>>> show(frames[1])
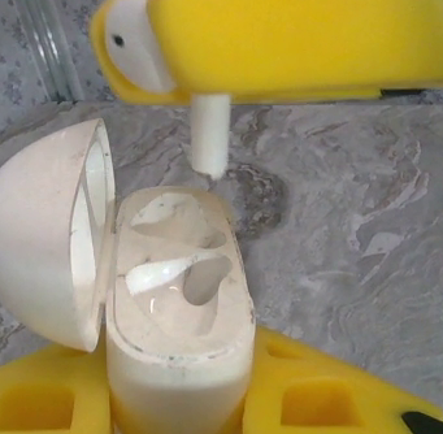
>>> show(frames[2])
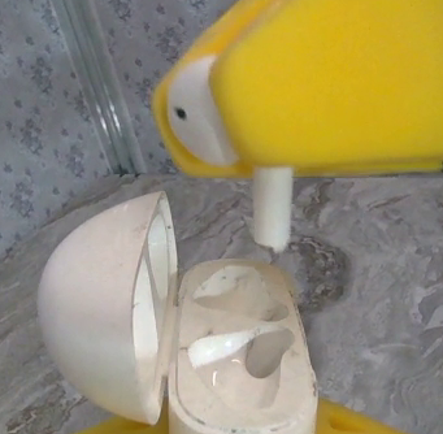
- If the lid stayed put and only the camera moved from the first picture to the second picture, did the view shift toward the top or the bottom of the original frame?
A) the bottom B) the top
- B)
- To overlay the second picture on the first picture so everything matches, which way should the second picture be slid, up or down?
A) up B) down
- A)
